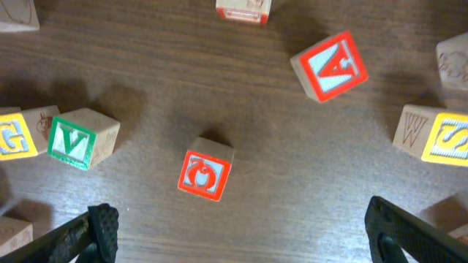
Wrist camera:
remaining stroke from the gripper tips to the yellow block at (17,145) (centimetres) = 7
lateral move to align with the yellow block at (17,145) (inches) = left: 6
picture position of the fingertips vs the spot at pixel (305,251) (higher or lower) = higher
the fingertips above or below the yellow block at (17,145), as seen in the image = below
